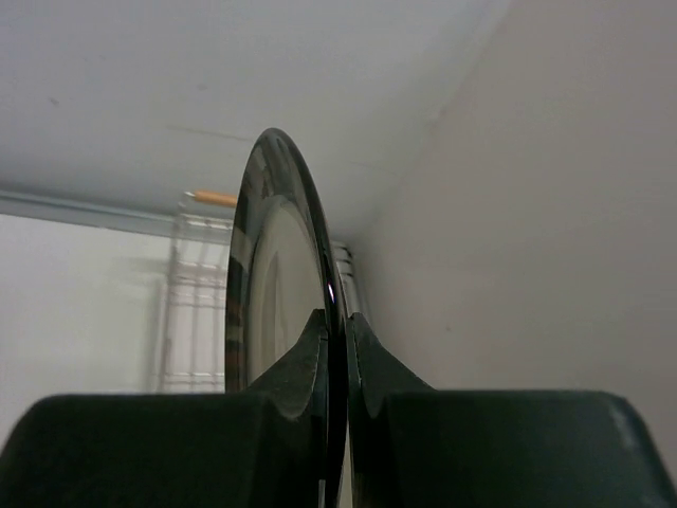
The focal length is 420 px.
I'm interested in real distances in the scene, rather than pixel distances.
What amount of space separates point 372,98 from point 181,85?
0.253 metres

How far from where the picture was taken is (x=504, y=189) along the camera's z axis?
0.496 meters

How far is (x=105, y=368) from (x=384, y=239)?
0.454m

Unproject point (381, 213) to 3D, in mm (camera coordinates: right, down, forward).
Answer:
(62, -82, 743)

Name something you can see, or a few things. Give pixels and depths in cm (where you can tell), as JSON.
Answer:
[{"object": "glossy plate", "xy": [277, 307]}, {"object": "side wall", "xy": [550, 212], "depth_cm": 43.6}]

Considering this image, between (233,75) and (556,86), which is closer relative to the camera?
(556,86)

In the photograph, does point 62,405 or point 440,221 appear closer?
point 62,405

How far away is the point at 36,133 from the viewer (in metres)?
0.537

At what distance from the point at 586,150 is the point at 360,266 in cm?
45.2

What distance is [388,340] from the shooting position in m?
0.678

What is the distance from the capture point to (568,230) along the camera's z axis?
1.361 ft

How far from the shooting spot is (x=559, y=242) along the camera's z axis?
42.3 cm

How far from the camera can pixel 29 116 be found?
518mm

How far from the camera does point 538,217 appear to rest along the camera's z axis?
0.447m

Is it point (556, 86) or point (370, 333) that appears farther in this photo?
point (556, 86)

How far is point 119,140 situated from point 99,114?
0.040 meters

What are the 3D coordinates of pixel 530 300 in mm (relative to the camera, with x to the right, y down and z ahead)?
(198, 44, 446)

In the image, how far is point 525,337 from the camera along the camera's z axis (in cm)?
44.7
